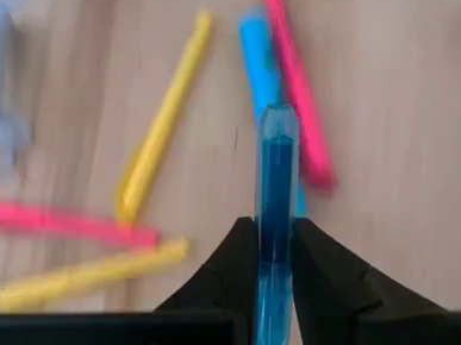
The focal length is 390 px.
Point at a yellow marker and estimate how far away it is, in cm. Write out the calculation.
Location: (134, 190)
Edges: (120, 220), (210, 16)
Size in pixels = √((210 - 120)² + (220 - 16)²) = 223 px
Real size ≈ 13.5 cm
Depth = focal length × real size / size in pixels = 390 × 13.5 / 223 = 23.6 cm
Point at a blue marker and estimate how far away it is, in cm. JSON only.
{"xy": [279, 125], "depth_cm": 9.2}
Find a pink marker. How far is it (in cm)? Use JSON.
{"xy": [318, 174], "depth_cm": 20.5}
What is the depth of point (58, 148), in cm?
25.1
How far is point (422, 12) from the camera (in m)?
0.216
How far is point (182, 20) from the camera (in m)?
0.245
